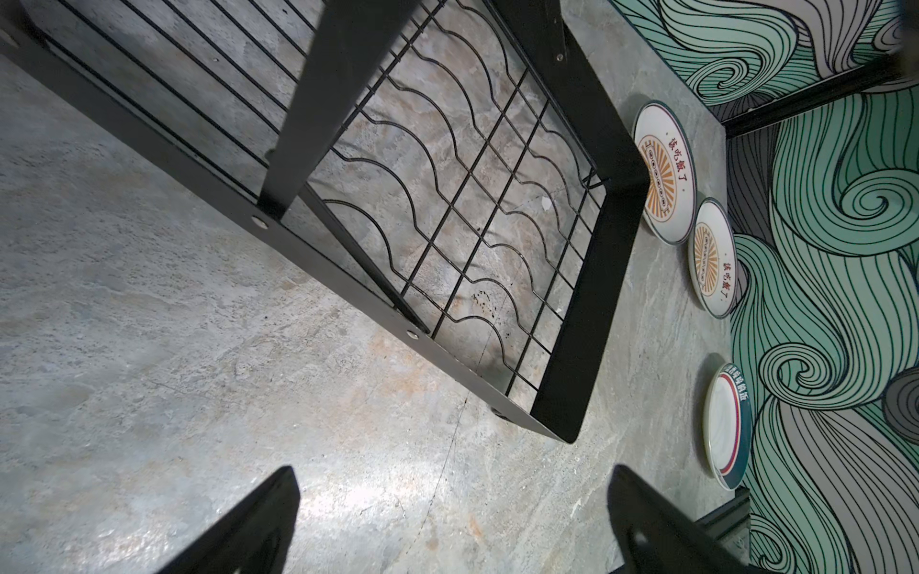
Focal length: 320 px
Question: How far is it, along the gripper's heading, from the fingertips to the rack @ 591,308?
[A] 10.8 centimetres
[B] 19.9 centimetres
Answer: [B] 19.9 centimetres

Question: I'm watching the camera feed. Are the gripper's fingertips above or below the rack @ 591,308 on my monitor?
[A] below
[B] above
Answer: [A] below

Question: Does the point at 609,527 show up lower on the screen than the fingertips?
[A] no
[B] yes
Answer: [B] yes

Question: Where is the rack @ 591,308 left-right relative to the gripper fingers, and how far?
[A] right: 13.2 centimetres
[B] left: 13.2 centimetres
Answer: [A] right: 13.2 centimetres

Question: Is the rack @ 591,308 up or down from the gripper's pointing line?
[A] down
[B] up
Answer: [A] down

